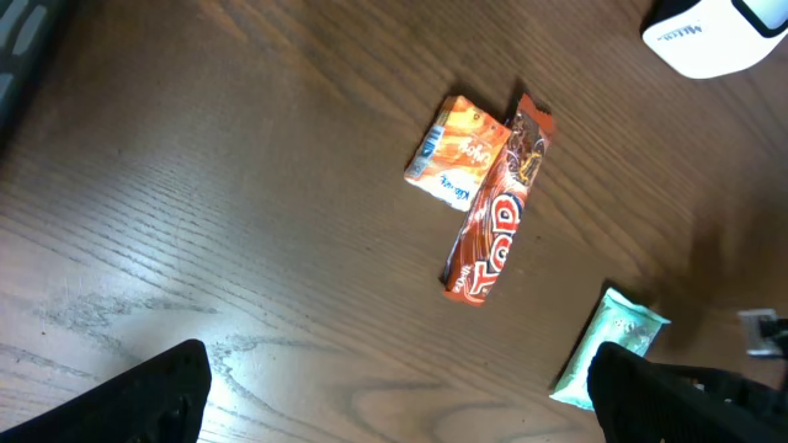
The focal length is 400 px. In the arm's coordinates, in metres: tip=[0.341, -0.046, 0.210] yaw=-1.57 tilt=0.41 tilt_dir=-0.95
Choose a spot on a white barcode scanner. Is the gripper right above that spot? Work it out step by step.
White barcode scanner: at (712, 36)
Where the gripper would land: (295, 205)
Error right in the image: about 0.325 m
Error up in the image: about 0.134 m
Image right, in the arm's axes = (cos(yaw), sin(yaw)) = (cos(-1.57), sin(-1.57)) = (0.001, -1.000)
Image up, in the arm's axes = (-sin(yaw), cos(yaw)) = (1.000, 0.001)
Move = error right * image right + error up * image up = 0.325 * (0.001, -1.000) + 0.134 * (1.000, 0.001) = (0.134, -0.325) m
Target = tip + move = (0.341, -0.046) + (0.134, -0.325) = (0.475, -0.371) m
Length of the move = sqrt(0.134^2 + (-0.325)^2) = 0.352 m
Lined up (within 0.02 m)? 0.352 >= 0.02, so no
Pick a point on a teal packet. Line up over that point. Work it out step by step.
Teal packet: at (624, 324)
Where the gripper would land: (295, 205)
Error right in the image: about 0.341 m
Error up in the image: about -0.145 m
Image right, in the arm's axes = (cos(yaw), sin(yaw)) = (cos(-1.57), sin(-1.57)) = (0.001, -1.000)
Image up, in the arm's axes = (-sin(yaw), cos(yaw)) = (1.000, 0.001)
Move = error right * image right + error up * image up = 0.341 * (0.001, -1.000) + (-0.145) * (1.000, 0.001) = (-0.145, -0.341) m
Target = tip + move = (0.341, -0.046) + (-0.145, -0.341) = (0.196, -0.387) m
Length of the move = sqrt((-0.145)^2 + (-0.341)^2) = 0.371 m
Lined up to begin with (within 0.02 m)? 0.371 >= 0.02, so no
